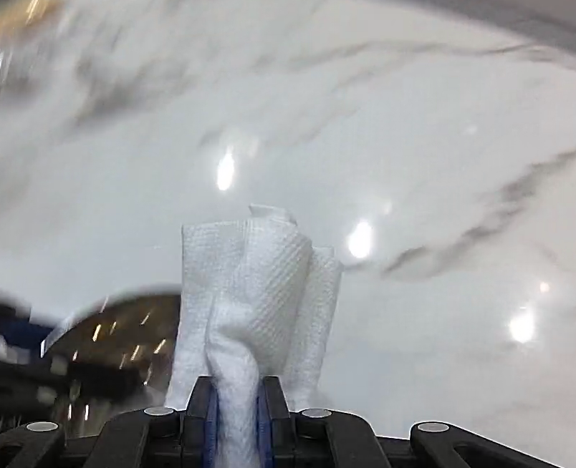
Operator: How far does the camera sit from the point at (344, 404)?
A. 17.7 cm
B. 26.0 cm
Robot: B
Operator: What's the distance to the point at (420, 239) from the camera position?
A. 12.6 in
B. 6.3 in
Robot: A
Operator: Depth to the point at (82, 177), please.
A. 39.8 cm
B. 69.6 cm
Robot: A
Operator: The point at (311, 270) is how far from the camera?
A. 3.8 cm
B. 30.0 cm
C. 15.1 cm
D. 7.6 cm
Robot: C
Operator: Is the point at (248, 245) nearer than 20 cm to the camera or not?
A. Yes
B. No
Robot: A
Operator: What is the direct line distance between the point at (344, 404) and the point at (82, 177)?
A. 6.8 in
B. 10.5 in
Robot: B
